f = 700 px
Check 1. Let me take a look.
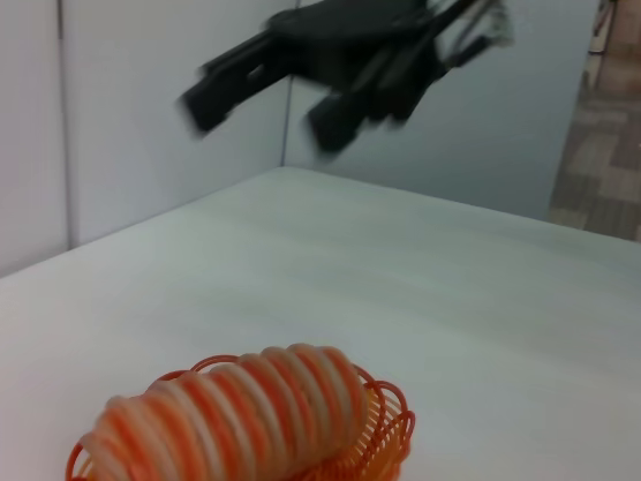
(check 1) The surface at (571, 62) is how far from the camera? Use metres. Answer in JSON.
{"estimate_m": 0.835}
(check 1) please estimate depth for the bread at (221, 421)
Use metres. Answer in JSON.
{"estimate_m": 0.297}
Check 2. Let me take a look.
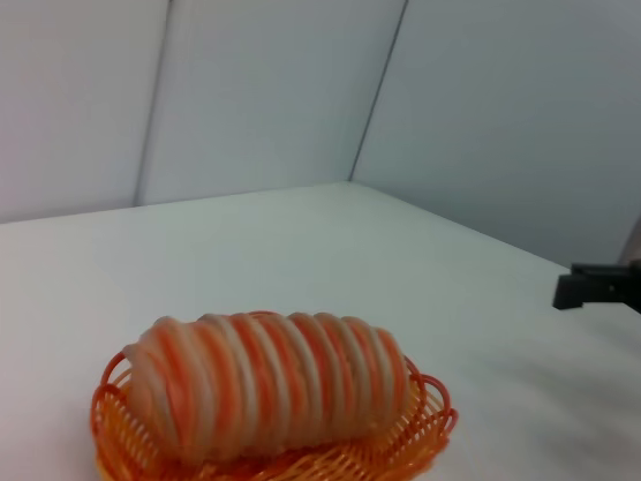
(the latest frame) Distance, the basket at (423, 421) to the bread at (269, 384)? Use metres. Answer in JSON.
{"estimate_m": 0.100}
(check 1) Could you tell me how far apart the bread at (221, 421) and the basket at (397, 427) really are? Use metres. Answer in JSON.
{"estimate_m": 0.120}
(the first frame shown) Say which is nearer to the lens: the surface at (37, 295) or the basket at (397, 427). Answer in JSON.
{"estimate": "basket at (397, 427)"}
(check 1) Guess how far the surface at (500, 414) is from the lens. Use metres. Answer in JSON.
{"estimate_m": 0.434}
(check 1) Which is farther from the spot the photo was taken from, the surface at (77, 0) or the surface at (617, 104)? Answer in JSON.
{"estimate": "surface at (617, 104)"}
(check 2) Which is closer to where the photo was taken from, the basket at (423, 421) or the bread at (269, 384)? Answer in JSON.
{"estimate": "bread"}
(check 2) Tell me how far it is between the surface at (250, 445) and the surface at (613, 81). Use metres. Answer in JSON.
{"estimate_m": 0.697}
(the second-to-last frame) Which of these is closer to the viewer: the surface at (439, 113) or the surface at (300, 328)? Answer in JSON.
{"estimate": "surface at (300, 328)"}
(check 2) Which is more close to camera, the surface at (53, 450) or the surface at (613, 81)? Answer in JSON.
{"estimate": "surface at (53, 450)"}
